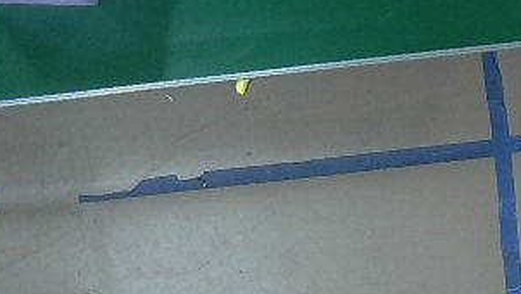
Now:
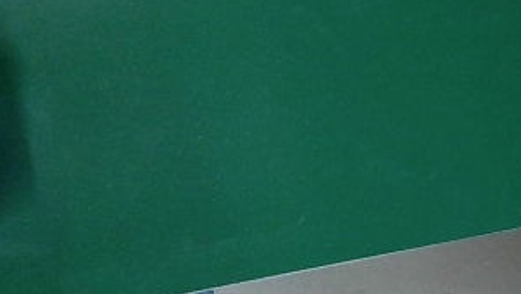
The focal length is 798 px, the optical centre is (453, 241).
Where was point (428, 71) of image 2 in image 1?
out of view
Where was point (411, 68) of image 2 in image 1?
out of view
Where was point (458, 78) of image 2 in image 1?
out of view
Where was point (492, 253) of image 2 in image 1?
out of view
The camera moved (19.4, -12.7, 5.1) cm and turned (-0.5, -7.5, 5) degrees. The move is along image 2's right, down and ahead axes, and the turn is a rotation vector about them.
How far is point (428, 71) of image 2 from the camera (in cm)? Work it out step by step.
In image 1: out of view, so can't triangulate
Depth by eye ≈ 29.5 cm
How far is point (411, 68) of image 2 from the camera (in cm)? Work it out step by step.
In image 1: out of view, so can't triangulate
Depth by eye ≈ 29.5 cm
